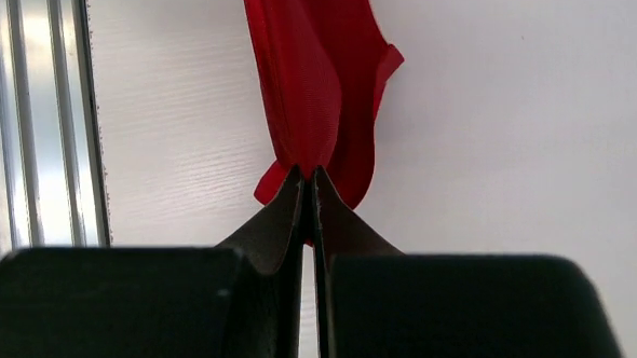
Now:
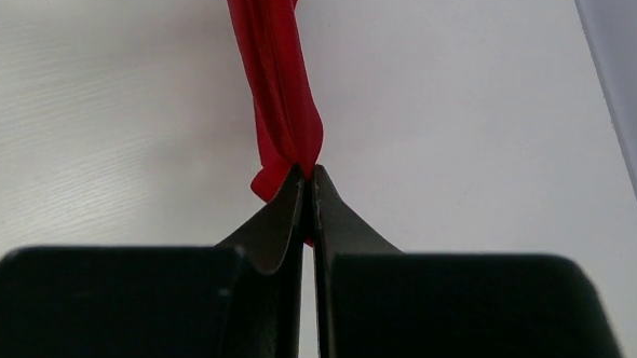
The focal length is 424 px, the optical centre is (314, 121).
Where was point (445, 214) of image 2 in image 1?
[636, 272]
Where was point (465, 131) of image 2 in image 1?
out of view
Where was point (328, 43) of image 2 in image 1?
[515, 56]
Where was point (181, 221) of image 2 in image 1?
hidden
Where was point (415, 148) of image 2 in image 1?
[605, 187]
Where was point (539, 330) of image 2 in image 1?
on the gripper
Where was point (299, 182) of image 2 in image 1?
on the gripper
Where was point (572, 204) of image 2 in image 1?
out of view
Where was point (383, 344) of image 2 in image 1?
on the gripper
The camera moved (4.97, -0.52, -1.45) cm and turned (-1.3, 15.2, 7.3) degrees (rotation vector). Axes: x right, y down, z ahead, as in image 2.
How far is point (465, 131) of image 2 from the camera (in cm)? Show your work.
Same point in image 1: out of view, so can't triangulate
Depth ≈ 44.9 cm
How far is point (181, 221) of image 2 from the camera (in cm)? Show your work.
Same point in image 1: hidden, so can't triangulate
Depth ≈ 34.3 cm
